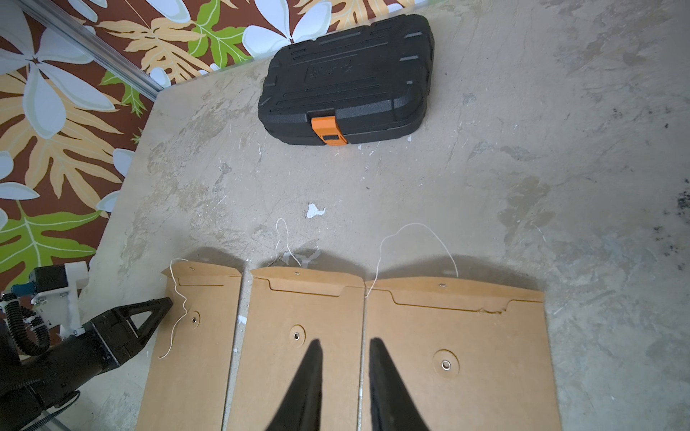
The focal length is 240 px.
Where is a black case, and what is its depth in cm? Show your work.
Pixel: (358, 75)
Endpoints: (258, 114), (431, 67)
Span in the image = √((431 − 258)² + (114 − 67)²) = 179 px
Physical span ≈ 24.9 cm
Depth = focal length × physical span / span in the image = 240 × 24.9 / 179 = 33.4 cm
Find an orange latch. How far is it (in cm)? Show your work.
Pixel: (324, 124)
Endpoints: (321, 117), (335, 145)
Span in the image = √((335 − 321)² + (145 − 117)²) = 31 px
Physical span ≈ 4.6 cm
Depth = focal length × physical span / span in the image = 240 × 4.6 / 31 = 35.6 cm
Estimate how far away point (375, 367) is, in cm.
7.9
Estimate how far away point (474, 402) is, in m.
0.224
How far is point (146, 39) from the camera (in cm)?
57.5
